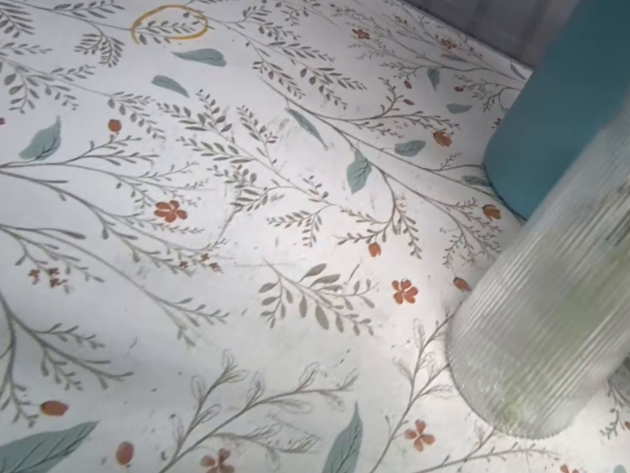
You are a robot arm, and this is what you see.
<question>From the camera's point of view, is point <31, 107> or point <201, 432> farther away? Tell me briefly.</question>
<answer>That would be point <31, 107>.</answer>
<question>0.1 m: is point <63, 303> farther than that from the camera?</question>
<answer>yes</answer>
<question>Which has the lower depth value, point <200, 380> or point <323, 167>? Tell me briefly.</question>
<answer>Point <200, 380> is the nearer one.</answer>
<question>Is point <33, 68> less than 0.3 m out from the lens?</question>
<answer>no</answer>
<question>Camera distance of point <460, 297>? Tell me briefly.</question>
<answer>Somewhere near 0.322 m.</answer>
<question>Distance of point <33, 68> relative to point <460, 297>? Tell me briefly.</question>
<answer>My estimate is 0.267 m.</answer>
